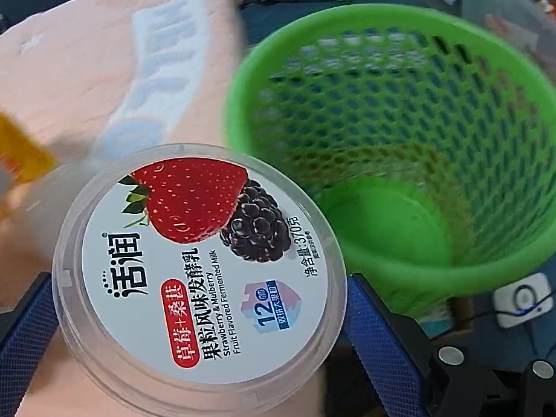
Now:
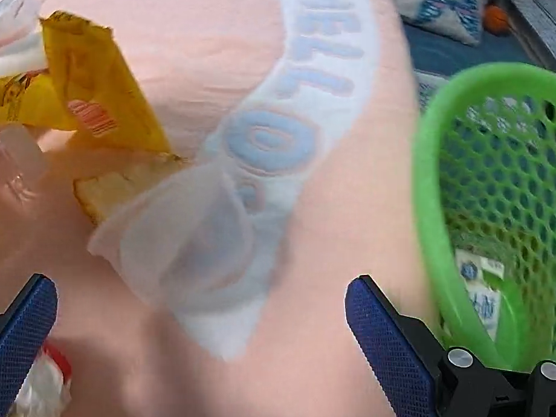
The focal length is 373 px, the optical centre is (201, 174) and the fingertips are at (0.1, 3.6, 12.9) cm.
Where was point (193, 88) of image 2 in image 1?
[76, 123]
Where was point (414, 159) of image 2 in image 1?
[226, 117]
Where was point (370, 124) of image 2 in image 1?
[199, 104]
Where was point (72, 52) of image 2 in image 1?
out of view
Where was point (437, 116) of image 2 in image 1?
[243, 80]
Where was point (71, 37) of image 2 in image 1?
out of view
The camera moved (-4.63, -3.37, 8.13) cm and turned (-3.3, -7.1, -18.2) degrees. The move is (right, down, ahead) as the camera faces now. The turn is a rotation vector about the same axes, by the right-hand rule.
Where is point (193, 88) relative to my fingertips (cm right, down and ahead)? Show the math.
In image 1: (76, 123)
Lens distortion: too large to triangulate
Depth by eye ~ 25.3 cm
Right of the camera = (x - centre x) * depth / focal length = (193 - 201) * 25.3 / 373 = -0.5 cm
Down from the camera = (y - centre y) * depth / focal length = (88 - 174) * 25.3 / 373 = -5.8 cm
From the fingertips = (right, down, depth) - fingertips = (-0.5, -5.8, 25.3) - (0.1, 3.6, 12.9) = (-0.6, -9.4, 12.4) cm
Is that point where the fingertips would close? no
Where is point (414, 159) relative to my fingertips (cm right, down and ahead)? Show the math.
In image 1: (226, 117)
Lens distortion: too large to triangulate
Depth by eye ~ 16.8 cm
Right of the camera ~ 10.9 cm
Down from the camera ~ -0.8 cm
From the fingertips = (right, down, depth) - fingertips = (10.9, -0.8, 16.8) - (0.1, 3.6, 12.9) = (10.8, -4.4, 3.9) cm
Is that point where the fingertips would close? no
